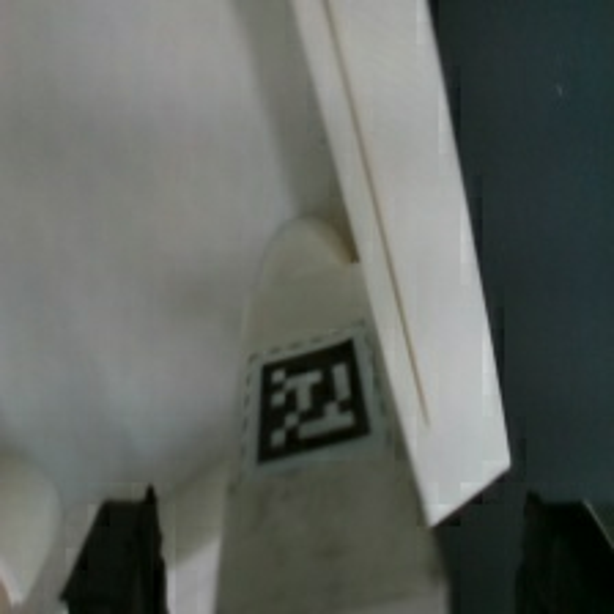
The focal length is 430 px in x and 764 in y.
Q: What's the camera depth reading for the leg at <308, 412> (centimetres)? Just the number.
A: 8.1
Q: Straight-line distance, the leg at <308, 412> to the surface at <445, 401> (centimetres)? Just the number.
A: 6.1
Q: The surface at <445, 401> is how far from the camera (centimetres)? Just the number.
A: 12.7
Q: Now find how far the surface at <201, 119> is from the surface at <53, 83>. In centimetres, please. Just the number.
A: 4.2
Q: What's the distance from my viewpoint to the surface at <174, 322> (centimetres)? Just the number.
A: 14.4
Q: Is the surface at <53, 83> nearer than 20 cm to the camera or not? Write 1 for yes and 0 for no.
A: 1
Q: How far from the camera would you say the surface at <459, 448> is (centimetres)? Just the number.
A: 13.2
